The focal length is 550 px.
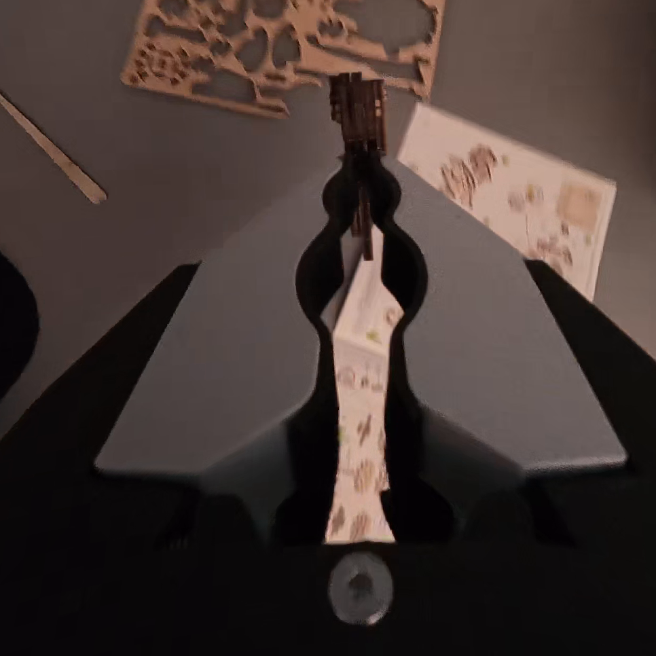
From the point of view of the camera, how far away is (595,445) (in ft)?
0.226

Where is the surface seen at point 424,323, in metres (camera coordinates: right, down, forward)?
(0.015, -0.002, 0.084)

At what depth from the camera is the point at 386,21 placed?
31.4 cm

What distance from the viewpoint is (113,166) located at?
309mm

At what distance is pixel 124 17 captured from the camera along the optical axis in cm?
30.4

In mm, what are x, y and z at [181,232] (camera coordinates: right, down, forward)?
(-82, -59, 313)

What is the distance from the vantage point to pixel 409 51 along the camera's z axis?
31.0cm

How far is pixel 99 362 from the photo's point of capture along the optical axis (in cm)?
8.3

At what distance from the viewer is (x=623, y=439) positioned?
0.069m

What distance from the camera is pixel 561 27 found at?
322 millimetres

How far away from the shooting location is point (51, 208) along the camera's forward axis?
308 millimetres

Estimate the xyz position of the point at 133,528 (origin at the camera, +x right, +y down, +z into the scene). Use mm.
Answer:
(-20, 20, 66)
